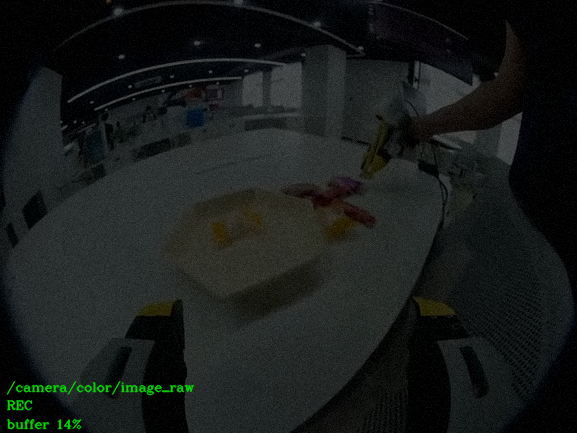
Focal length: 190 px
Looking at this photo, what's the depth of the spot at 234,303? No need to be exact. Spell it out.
Eighteen centimetres.
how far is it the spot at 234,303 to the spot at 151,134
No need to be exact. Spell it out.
Two hundred fifty centimetres.
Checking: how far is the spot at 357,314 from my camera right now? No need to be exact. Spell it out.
Seventeen centimetres.
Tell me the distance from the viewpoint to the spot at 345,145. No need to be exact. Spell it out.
Eighty-five centimetres.
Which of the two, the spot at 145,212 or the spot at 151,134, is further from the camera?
The spot at 151,134.
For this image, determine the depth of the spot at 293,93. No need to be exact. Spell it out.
Four hundred fifty-one centimetres.
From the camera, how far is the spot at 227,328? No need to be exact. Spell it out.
Fifteen centimetres.
